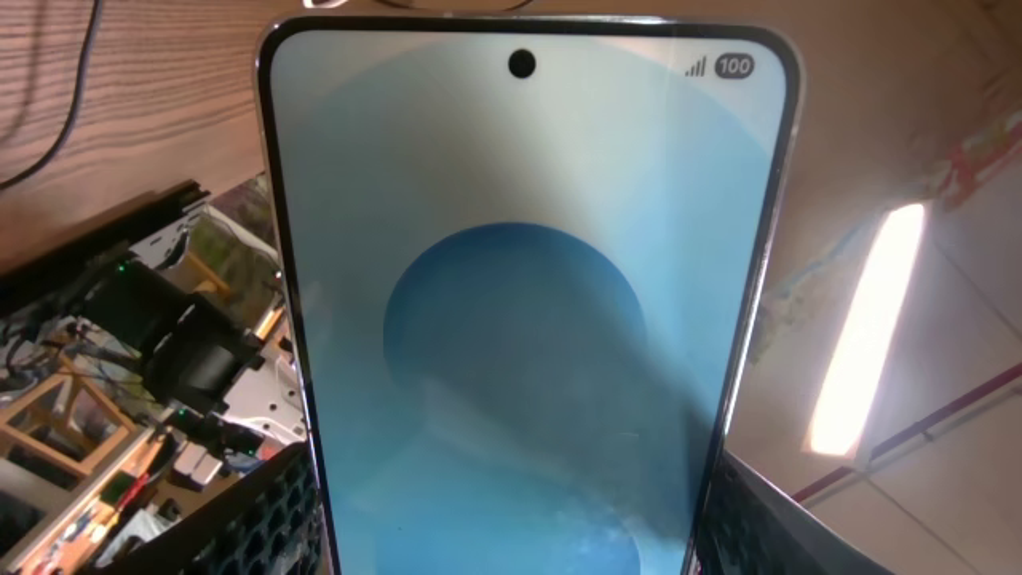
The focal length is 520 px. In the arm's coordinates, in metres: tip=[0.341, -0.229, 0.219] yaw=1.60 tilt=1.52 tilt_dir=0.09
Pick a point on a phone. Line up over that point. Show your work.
Phone: at (519, 304)
Spot straight below the gripper: (494, 464)
Error right in the image ≈ 0.029 m
Error up in the image ≈ 0.004 m
Image right, in the arm's axes = (cos(yaw), sin(yaw)) = (cos(1.60), sin(1.60)) = (-0.029, 1.000)
Image up, in the arm's axes = (-sin(yaw), cos(yaw)) = (-1.000, -0.029)
Move = error right × image right + error up × image up = 0.029 × (-0.029, 1.000) + 0.004 × (-1.000, -0.029) = (-0.005, 0.029) m
New position = tip + move = (0.341, -0.229) + (-0.005, 0.029) = (0.336, -0.200) m
Distance to move = √((-0.005)² + 0.029²) = 0.029 m
Lined up already (within 0.02 m)? 0.029 ≥ 0.02, so no
